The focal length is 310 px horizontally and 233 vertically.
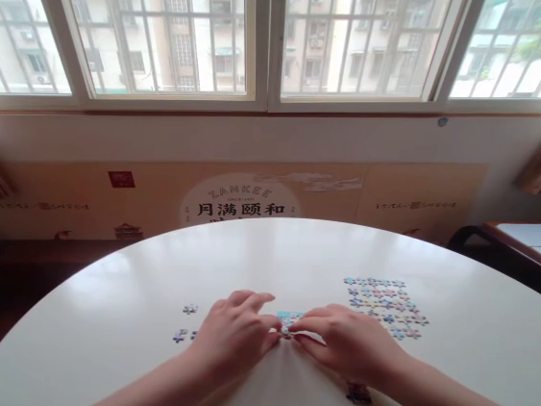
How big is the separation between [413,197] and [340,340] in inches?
56.78

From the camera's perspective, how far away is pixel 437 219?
5.483 feet

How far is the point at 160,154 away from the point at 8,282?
102.6 centimetres

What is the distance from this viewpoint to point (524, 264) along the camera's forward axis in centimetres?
111.9

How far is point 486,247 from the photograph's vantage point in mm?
1318

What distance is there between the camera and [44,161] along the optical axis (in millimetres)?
1313

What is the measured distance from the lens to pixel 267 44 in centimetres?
122.8

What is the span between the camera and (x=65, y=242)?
148.0 centimetres

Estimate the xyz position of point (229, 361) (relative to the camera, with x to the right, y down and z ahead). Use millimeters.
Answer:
(-42, 215, 291)

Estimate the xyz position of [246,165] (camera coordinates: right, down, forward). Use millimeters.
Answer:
(-114, -218, 1408)

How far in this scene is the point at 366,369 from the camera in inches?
11.25

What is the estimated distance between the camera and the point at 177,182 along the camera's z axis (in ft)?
4.640

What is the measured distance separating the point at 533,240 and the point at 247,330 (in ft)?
4.613

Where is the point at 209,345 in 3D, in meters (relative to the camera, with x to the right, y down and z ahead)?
(-0.063, 0.196, 0.295)

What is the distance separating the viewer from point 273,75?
127.7 centimetres
